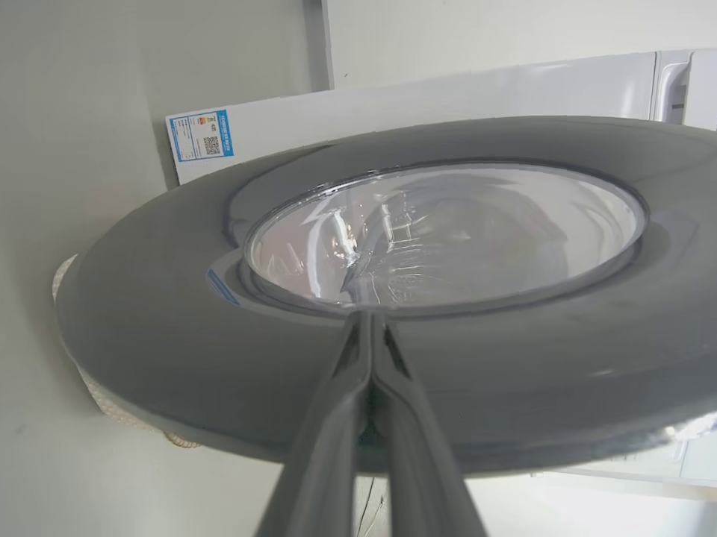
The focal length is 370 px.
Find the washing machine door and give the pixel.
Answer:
(532, 373)

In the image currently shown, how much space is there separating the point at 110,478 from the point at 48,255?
0.966 feet

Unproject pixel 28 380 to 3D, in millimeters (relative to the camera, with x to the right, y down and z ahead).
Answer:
(-359, 121, 395)

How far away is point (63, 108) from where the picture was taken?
0.456m

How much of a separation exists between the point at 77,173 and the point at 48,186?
0.145 ft

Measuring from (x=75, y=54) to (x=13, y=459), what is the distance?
483 millimetres

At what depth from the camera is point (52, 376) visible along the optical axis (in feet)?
1.377

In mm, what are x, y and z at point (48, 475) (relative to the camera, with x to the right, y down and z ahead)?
(-350, 233, 400)

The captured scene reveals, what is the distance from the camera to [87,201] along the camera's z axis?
48.1 centimetres

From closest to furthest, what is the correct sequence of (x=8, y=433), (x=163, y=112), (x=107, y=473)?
1. (x=8, y=433)
2. (x=107, y=473)
3. (x=163, y=112)

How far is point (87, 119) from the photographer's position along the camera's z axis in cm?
48.7

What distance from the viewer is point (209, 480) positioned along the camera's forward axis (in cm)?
63.5

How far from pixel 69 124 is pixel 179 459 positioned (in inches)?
19.88

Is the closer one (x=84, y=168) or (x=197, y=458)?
(x=84, y=168)

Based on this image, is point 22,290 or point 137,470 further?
point 137,470

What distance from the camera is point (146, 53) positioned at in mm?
593

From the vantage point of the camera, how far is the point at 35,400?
399 mm

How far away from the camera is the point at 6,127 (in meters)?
0.394
